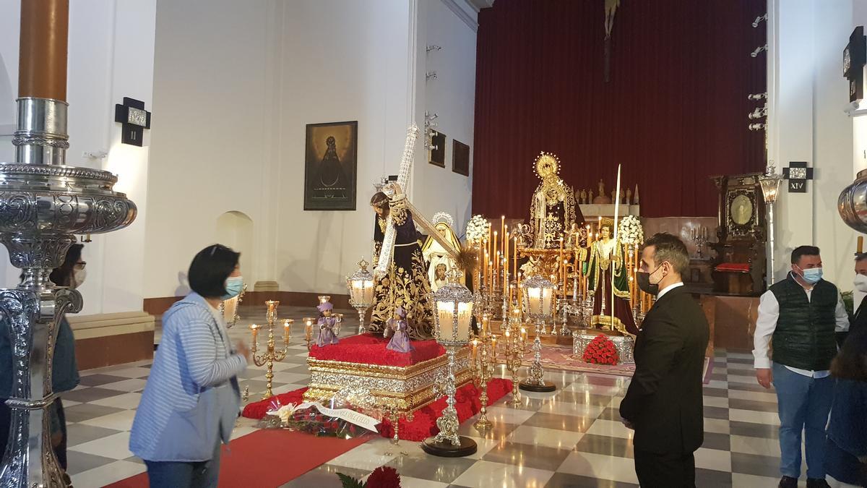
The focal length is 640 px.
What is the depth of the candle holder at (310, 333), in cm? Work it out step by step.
Opposite edges: (309, 317), (309, 349)
Actual size: about 31.7 cm
Size in pixels = 349 - 317 = 32 px
Distance = focal length * actual size / size in pixels = 640 * 31.7 / 32 = 634.0 cm
